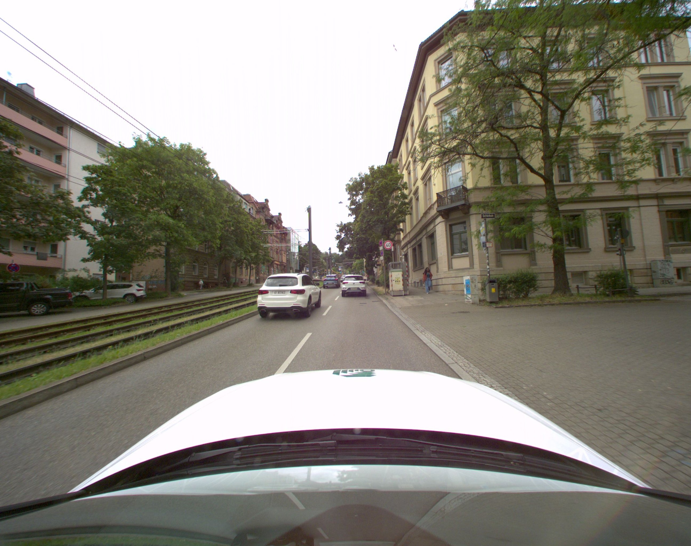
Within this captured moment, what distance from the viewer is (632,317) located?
6625mm

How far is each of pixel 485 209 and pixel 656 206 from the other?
419 inches

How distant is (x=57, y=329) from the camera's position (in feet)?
27.6

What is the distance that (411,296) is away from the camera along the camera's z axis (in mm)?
15431

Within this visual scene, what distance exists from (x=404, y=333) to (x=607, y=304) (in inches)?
307

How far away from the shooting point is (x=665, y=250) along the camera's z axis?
13837 mm

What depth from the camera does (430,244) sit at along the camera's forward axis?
18.4m

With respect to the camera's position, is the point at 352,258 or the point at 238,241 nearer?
the point at 238,241

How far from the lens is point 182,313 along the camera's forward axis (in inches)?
457

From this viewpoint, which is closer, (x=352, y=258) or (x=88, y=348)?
(x=88, y=348)

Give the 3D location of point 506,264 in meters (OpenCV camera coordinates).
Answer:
(8.52, -0.37, 14.07)

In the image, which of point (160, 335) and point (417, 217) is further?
point (417, 217)

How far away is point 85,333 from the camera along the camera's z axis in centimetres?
755

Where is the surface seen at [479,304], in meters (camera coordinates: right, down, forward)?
(5.33, 1.32, 10.65)

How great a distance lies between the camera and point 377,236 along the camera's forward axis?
18289 mm

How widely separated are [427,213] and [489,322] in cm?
1240

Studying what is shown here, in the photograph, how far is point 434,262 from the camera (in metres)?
17.1

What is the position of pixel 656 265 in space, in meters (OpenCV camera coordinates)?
(15.92, -0.29, 13.46)

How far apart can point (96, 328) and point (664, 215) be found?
2613 cm

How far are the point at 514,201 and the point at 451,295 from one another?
5713 mm

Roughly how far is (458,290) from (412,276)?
9.66 metres

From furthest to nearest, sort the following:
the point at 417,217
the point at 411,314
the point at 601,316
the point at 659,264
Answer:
1. the point at 417,217
2. the point at 659,264
3. the point at 411,314
4. the point at 601,316

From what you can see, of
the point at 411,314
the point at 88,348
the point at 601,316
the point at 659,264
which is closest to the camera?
the point at 88,348
